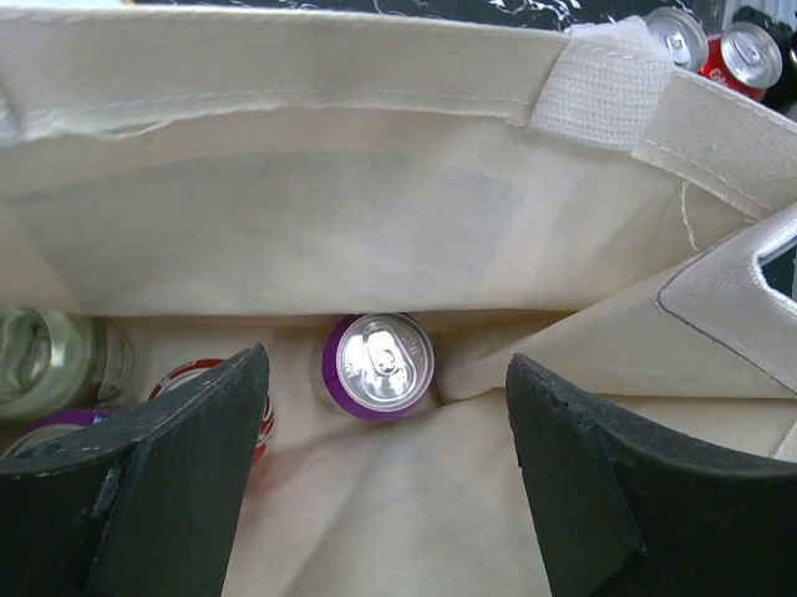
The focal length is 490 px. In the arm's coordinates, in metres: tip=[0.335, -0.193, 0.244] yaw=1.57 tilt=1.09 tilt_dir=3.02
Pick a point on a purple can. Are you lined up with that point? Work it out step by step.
Purple can: pixel (377, 360)
Spot straight below the gripper: (335, 379)
Offset right in the picture ≈ 0.022 m
Offset up in the picture ≈ 0.011 m
Picture right, in the arm's axes = (cos(yaw), sin(yaw)) = (cos(1.57), sin(1.57)) = (0.001, 1.000)
Picture up, in the arm's axes = (-sin(yaw), cos(yaw)) = (-1.000, 0.001)
Move = offset right × picture right + offset up × picture up = 0.022 × (0.001, 1.000) + 0.011 × (-1.000, 0.001) = (-0.011, 0.022) m
Goal = tip + move = (0.335, -0.193) + (-0.011, 0.022) = (0.324, -0.171) m
Length of the move = √((-0.011)² + 0.022²) = 0.025 m
Lined up (within 0.02 m)? 0.025 ≥ 0.02, so no
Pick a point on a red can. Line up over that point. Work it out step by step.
Red can: pixel (745, 62)
Spot straight below the gripper: (335, 379)
Offset right in the picture ≈ 0.297 m
Offset up in the picture ≈ 0.239 m
Picture right, in the arm's axes = (cos(yaw), sin(yaw)) = (cos(1.57), sin(1.57)) = (0.001, 1.000)
Picture up, in the arm's axes = (-sin(yaw), cos(yaw)) = (-1.000, 0.001)
Move = offset right × picture right + offset up × picture up = 0.297 × (0.001, 1.000) + 0.239 × (-1.000, 0.001) = (-0.239, 0.297) m
Goal = tip + move = (0.335, -0.193) + (-0.239, 0.297) = (0.096, 0.104) m
Length of the move = √((-0.239)² + 0.297²) = 0.381 m
Lined up before the move (within 0.02 m)? 0.381 ≥ 0.02, so no
